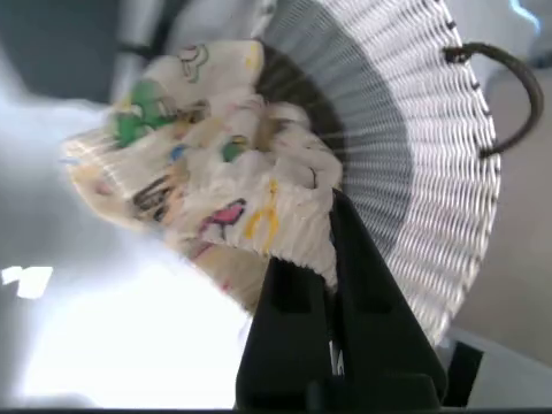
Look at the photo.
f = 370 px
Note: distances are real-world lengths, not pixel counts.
Query: Distance, the spot at (x=44, y=162) to the spot at (x=534, y=176)? A rough figure will do.
Result: 119 centimetres
Query: Checking: how far is the spot at (x=395, y=140) from my camera right now? A rough figure will do.
Result: 60 centimetres
Query: 200 centimetres — is the spot at (x=550, y=167) closer than that to the camera? (yes/no)
Result: Yes
Query: Check the photo: how much farther is the spot at (x=44, y=162) than the spot at (x=441, y=136)? A rough figure will do.
Result: 12 centimetres
Query: The spot at (x=120, y=77) is less than 40 centimetres from camera, true? (yes/no)
Result: No
Query: Need depth of the spot at (x=534, y=176) from the camera. A rough figure will do.
Result: 102 centimetres
Query: In this picture, how far from the camera is the spot at (x=541, y=183)? A rough figure will do.
Result: 101 centimetres
